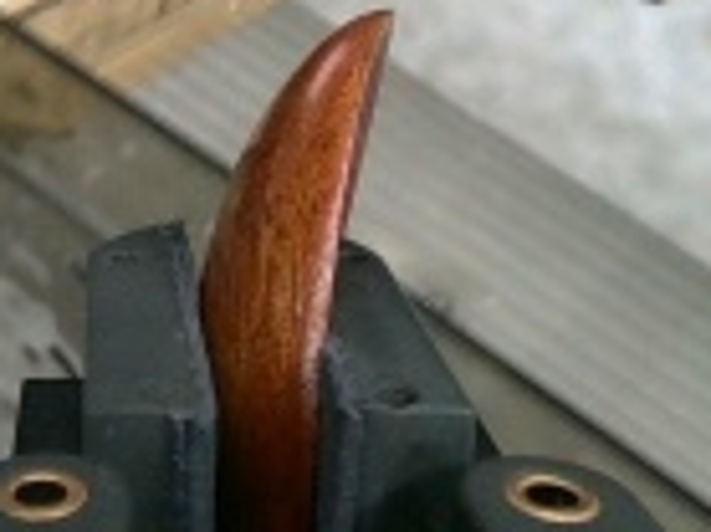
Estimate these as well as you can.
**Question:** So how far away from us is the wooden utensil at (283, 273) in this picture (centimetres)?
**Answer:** 8.9 centimetres

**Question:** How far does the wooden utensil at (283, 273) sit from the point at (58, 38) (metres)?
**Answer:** 0.237 metres

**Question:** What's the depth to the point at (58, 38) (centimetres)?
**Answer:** 30.3 centimetres

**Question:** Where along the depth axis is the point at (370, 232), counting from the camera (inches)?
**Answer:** 12.2 inches

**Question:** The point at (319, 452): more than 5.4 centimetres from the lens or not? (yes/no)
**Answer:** yes

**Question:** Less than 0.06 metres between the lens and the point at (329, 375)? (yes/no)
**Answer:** no

